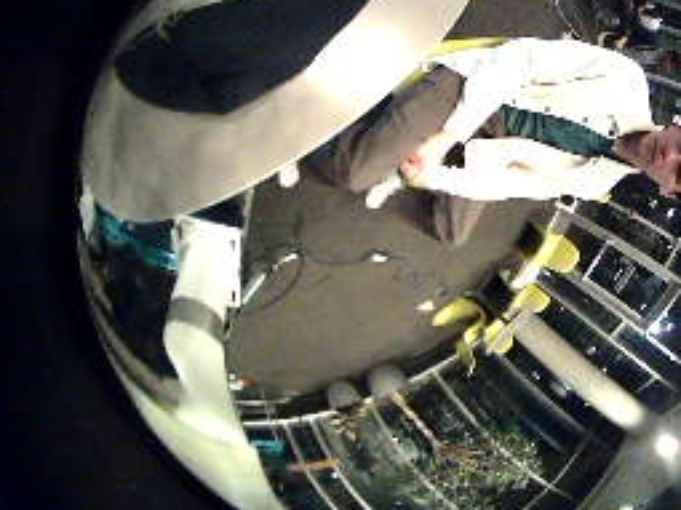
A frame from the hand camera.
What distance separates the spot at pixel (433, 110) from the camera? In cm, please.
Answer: About 34.9 centimetres.
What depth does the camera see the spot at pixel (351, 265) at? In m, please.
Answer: I'd say 1.435 metres.
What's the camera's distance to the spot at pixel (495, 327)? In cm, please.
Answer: 234.3 centimetres or so.
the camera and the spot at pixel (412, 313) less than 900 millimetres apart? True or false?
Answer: False
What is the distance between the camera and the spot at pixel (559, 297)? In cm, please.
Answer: 197.5 centimetres from the camera.
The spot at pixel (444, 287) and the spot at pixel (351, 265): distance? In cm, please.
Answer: Roughly 115.7 centimetres in a straight line.
